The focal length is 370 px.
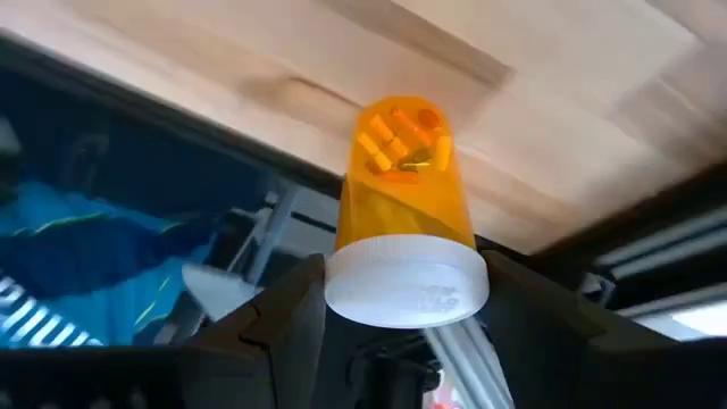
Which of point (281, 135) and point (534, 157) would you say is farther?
point (281, 135)

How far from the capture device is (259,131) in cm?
19.8

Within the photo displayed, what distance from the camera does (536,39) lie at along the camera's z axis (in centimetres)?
12.9

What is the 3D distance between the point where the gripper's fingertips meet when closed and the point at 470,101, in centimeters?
8.4

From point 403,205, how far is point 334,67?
81 millimetres

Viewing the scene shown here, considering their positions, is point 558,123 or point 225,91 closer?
point 558,123

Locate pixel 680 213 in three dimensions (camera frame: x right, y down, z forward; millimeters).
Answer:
(136, 4, 160)

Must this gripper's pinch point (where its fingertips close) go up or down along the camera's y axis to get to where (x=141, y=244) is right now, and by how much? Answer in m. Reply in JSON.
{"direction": "down", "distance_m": 0.069}

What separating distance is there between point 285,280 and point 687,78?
15.3 cm

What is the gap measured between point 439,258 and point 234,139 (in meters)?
0.159

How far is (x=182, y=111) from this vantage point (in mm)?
199

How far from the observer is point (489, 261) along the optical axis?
98mm

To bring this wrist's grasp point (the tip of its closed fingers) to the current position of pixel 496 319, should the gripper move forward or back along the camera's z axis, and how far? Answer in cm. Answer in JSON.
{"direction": "back", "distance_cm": 1.9}

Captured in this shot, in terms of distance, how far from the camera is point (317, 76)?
16.1 cm

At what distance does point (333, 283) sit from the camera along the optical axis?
0.096 meters

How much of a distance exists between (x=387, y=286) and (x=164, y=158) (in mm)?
604

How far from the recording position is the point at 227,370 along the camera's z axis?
4.6 cm

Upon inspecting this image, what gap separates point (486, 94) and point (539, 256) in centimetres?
13.7

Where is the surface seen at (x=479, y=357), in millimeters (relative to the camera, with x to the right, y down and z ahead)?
(59, 82, 196)

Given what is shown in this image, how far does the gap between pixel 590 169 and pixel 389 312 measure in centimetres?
12.9

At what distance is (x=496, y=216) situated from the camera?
21.6 centimetres

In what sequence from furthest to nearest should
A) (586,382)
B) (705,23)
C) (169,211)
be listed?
1. (169,211)
2. (705,23)
3. (586,382)

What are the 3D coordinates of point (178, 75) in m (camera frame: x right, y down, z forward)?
(-0.093, -0.062, 0.177)

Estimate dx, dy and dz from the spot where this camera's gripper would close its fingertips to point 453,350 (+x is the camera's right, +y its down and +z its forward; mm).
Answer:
(35, 62, 91)

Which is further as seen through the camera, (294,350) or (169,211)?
(169,211)

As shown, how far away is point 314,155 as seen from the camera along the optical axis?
8.10 inches

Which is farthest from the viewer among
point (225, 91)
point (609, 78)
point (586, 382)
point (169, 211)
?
point (169, 211)
